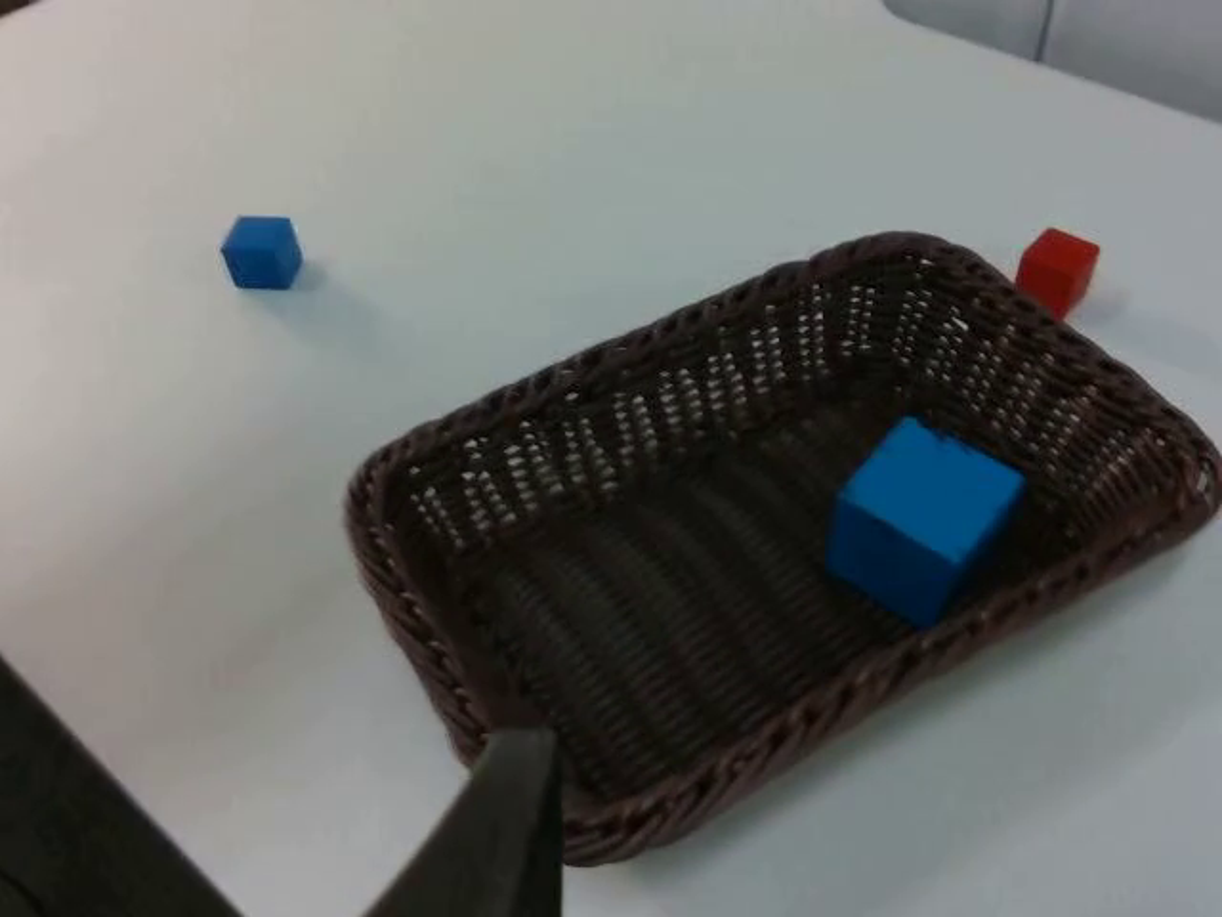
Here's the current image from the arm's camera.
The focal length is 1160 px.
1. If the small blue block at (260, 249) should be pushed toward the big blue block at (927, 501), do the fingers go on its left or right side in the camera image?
left
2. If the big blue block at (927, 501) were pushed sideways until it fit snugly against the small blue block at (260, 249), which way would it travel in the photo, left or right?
left
